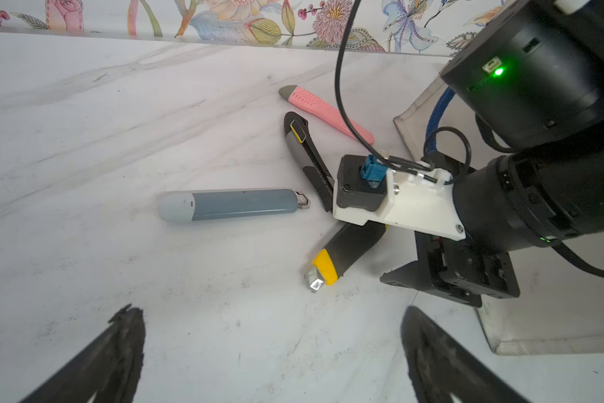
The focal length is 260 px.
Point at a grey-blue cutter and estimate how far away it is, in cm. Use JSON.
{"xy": [239, 204], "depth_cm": 27.6}
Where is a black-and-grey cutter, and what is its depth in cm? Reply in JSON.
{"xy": [304, 153], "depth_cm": 32.9}
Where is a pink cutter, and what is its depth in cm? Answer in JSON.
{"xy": [325, 113], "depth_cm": 38.9}
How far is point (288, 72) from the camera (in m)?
0.438
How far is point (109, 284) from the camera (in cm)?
22.4
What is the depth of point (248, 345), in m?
0.225
